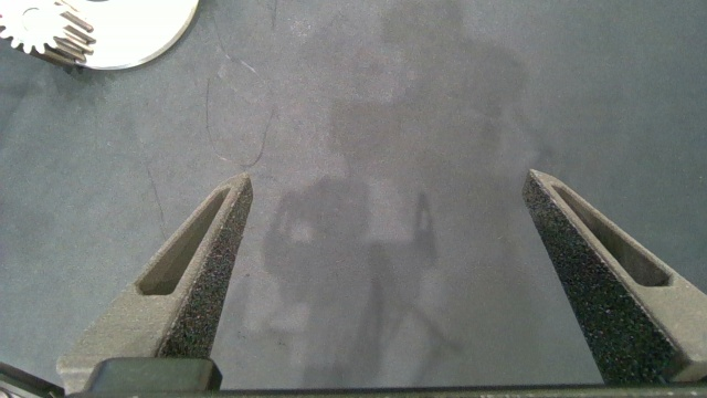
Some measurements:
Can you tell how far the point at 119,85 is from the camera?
Roughly 0.26 meters from the viewpoint.
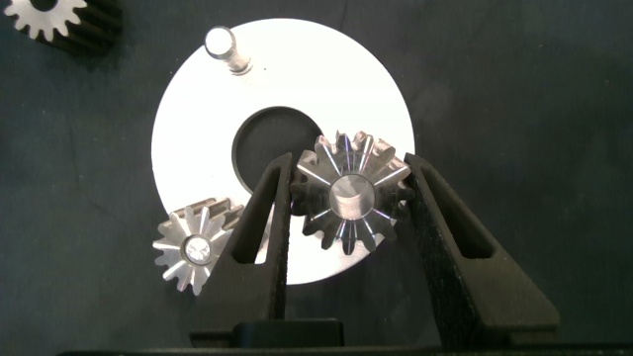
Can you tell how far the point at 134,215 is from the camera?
Roughly 0.18 meters from the viewpoint.
